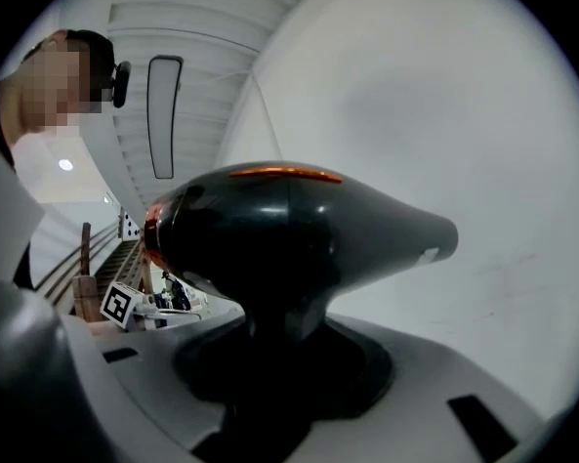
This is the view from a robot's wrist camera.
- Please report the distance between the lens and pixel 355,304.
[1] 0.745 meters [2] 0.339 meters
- 2
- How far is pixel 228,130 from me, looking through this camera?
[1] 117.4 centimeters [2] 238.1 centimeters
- 1
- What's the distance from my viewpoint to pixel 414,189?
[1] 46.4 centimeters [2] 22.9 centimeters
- 2
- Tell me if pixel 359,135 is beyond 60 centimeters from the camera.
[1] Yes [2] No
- 2
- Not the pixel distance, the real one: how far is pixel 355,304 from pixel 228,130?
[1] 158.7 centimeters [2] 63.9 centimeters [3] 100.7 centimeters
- 1
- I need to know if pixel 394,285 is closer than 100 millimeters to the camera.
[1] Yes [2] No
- 2
